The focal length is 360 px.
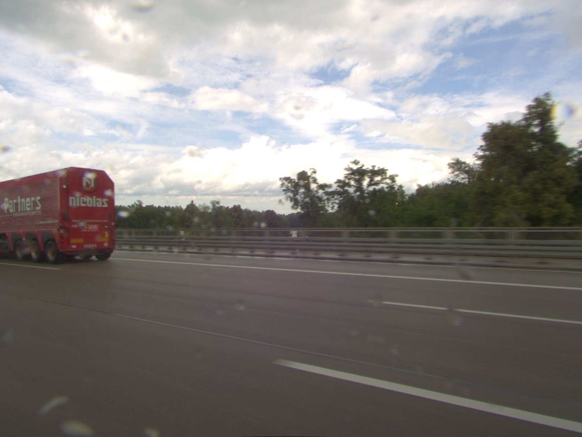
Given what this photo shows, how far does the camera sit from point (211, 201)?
39.4 metres

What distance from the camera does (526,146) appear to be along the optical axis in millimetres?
30745

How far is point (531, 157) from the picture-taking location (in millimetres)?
30968

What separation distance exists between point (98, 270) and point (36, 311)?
632cm

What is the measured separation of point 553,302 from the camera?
7.17 m

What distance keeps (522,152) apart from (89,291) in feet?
116

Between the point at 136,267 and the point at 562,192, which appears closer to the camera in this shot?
the point at 136,267

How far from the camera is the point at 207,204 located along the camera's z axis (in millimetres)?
39218

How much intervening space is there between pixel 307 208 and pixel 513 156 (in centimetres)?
2078

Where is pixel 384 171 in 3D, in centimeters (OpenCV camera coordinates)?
(1170, -563, 4541)

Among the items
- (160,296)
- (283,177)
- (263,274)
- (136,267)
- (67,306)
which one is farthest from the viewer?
(283,177)

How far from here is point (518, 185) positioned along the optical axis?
34.9m

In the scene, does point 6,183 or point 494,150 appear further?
point 494,150

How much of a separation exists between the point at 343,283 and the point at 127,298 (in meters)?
5.28

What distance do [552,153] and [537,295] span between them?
2810 cm

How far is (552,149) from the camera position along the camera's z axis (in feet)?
101

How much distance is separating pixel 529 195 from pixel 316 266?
79.9 feet

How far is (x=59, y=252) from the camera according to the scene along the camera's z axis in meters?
14.4

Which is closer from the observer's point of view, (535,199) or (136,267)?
(136,267)

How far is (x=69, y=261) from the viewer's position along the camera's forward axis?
551 inches

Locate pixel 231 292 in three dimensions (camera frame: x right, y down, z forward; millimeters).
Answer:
(-1356, 1621, 8066)

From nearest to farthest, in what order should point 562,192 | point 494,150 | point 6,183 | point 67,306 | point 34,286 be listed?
point 67,306 → point 34,286 → point 6,183 → point 562,192 → point 494,150

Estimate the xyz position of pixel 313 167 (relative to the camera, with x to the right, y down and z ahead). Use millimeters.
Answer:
(2931, -6396, 47077)
